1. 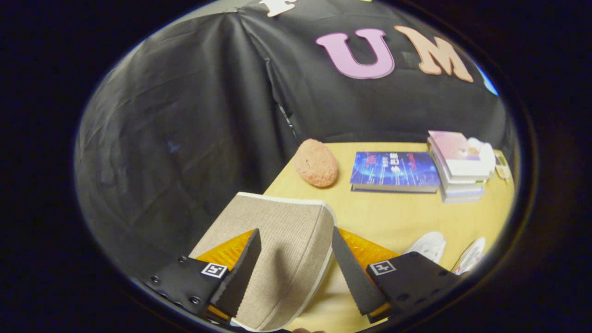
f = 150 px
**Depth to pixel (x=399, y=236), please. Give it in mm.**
265 millimeters.

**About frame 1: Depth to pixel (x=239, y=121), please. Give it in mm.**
595 millimeters.

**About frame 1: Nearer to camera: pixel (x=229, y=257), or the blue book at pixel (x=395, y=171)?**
Pixel (x=229, y=257).

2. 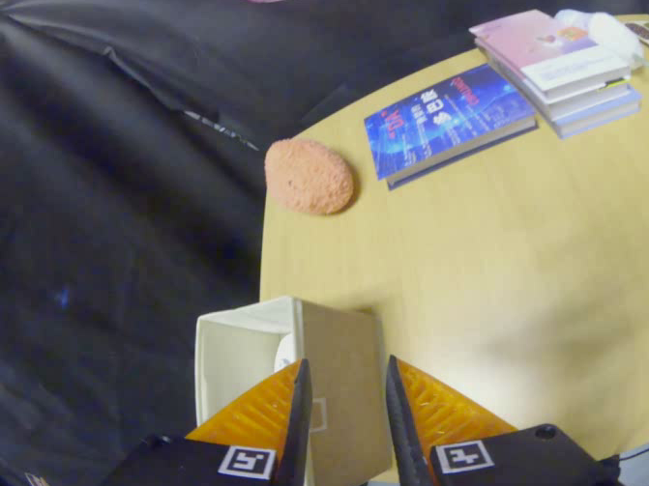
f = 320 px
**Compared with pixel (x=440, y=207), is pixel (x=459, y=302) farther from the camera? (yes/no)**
No.

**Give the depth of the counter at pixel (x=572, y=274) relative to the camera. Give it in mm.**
282 millimeters.

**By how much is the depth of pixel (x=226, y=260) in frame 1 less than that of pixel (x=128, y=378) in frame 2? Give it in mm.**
394 millimeters.

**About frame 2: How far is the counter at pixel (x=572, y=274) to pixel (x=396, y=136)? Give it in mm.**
362 millimeters.

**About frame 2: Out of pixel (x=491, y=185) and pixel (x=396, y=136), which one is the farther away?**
Pixel (x=396, y=136).

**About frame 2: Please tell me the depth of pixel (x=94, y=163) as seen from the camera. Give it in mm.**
526 millimeters.

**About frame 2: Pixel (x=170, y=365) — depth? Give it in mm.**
557 millimeters.

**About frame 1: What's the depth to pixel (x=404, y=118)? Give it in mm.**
533 millimeters.

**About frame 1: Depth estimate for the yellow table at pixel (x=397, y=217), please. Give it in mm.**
305 millimeters.

